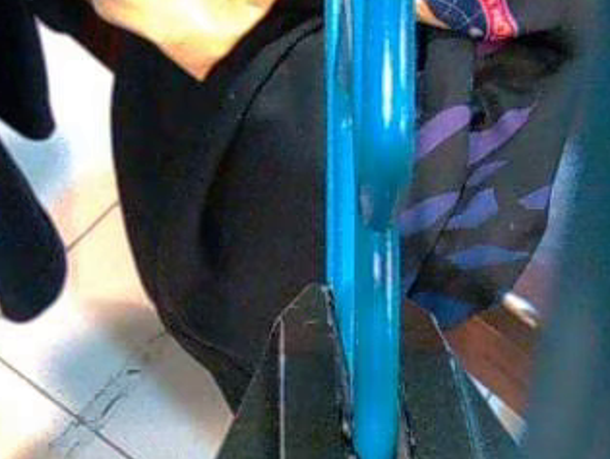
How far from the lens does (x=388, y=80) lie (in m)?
0.065

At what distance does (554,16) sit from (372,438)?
32.6cm

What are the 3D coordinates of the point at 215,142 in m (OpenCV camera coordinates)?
(-0.036, -0.035, 0.316)

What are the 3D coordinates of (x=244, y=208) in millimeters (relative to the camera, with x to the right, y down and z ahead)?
(-25, -9, 327)

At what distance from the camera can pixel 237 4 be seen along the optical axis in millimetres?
301

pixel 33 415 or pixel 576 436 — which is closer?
pixel 576 436

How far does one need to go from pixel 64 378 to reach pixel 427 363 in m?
0.857

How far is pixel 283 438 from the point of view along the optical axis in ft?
0.237

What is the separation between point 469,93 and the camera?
0.315m

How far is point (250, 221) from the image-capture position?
32.9 centimetres

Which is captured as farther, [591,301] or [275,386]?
[275,386]

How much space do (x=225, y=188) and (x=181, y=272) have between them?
2.13 inches

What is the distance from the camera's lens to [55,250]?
1.455 feet

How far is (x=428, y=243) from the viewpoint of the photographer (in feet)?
1.006

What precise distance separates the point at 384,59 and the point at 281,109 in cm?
24.2

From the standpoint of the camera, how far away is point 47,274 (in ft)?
1.455

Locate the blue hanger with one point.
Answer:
(361,41)
